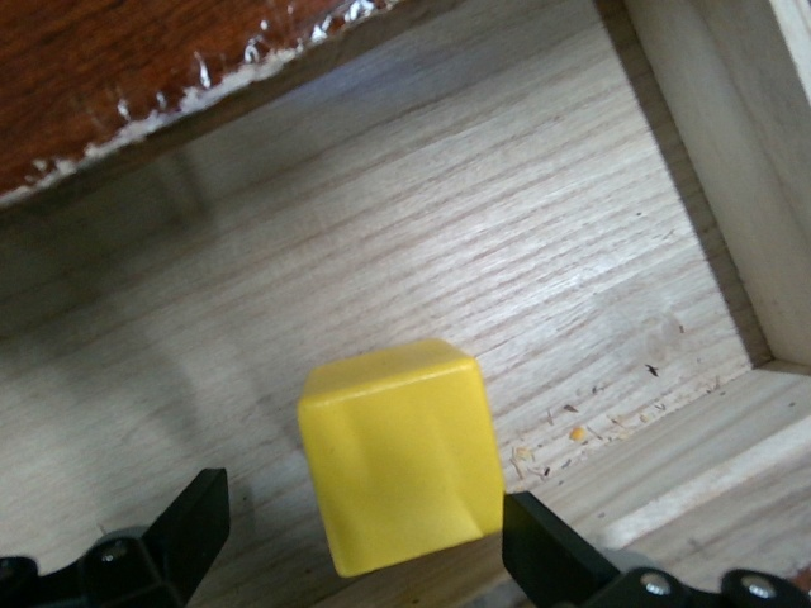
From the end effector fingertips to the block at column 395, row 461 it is 41 millimetres.
